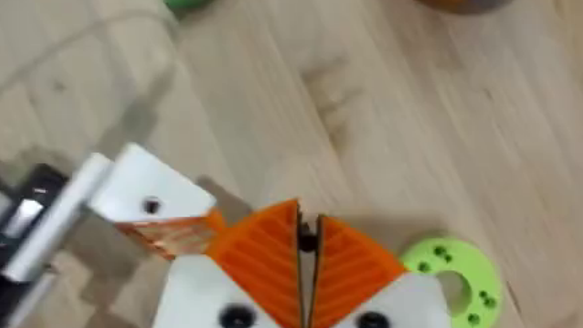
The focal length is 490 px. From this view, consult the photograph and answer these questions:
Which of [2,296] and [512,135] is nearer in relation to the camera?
[2,296]

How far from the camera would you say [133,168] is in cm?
25.2

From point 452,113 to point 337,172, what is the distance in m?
0.12

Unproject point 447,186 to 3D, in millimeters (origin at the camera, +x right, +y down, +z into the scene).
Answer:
(137, 20, 429)

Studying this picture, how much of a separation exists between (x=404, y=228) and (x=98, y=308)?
27.4 cm

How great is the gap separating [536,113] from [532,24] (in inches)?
3.17

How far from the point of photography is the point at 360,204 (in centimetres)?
42.7

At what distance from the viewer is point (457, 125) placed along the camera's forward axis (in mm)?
435

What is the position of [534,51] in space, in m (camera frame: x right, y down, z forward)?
(0.218, -0.101, 0.443)

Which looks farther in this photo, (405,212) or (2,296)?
(405,212)

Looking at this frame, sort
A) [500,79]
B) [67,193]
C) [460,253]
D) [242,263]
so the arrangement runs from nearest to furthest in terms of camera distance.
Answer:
[242,263], [67,193], [460,253], [500,79]

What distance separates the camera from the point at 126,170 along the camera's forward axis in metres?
0.25

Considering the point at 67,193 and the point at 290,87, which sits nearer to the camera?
the point at 67,193

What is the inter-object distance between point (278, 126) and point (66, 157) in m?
0.19

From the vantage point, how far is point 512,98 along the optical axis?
43.8 centimetres

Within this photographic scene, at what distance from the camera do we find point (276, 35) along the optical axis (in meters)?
0.44

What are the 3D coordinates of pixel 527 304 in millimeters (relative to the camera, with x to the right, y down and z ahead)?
(205, 122, 419)

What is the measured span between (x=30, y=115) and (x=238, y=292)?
0.37 metres

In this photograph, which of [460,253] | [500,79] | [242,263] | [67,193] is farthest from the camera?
[500,79]

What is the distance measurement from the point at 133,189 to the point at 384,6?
0.980 feet

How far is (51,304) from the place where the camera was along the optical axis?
1.368 ft

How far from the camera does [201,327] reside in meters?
0.13

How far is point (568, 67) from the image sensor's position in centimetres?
44.1
